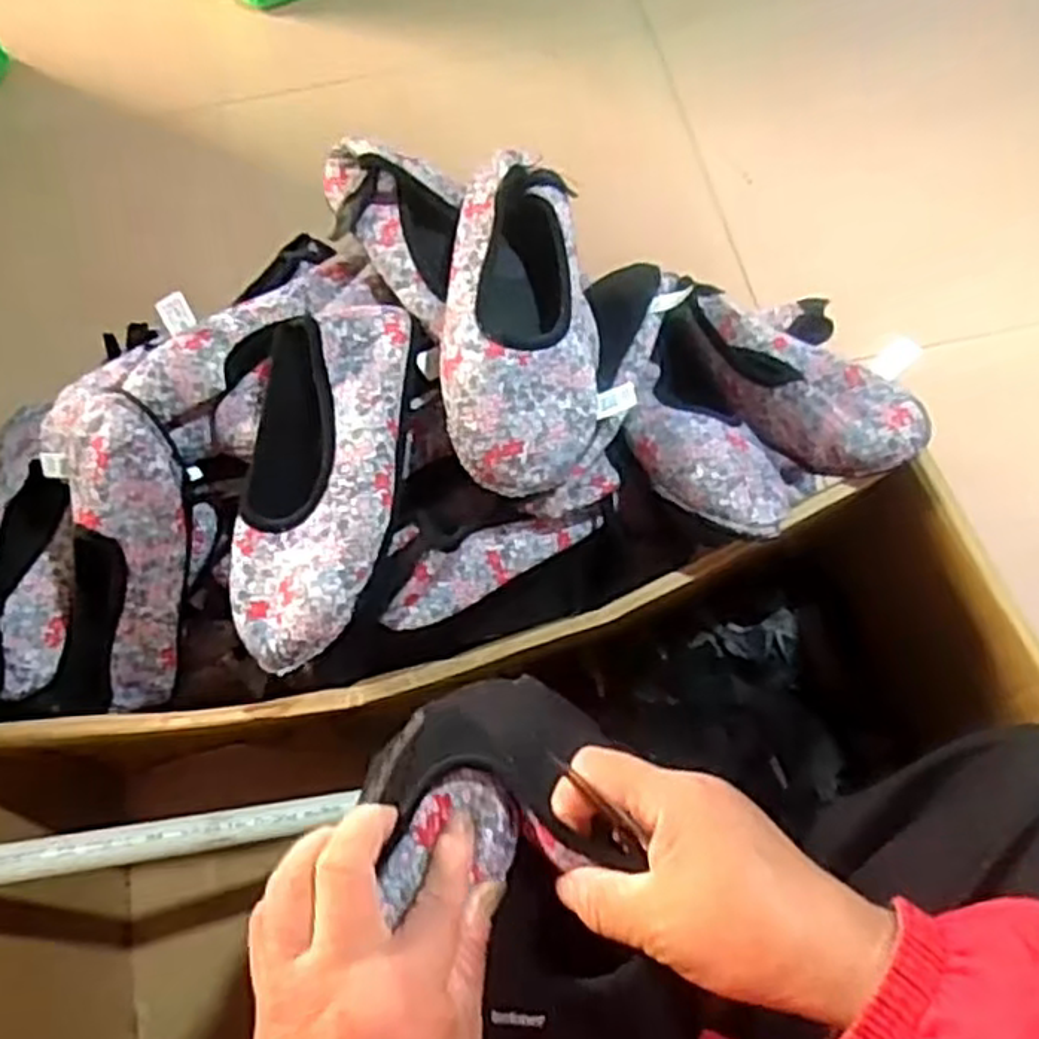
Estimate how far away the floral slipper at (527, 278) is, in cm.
63.4
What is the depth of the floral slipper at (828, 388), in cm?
71.8
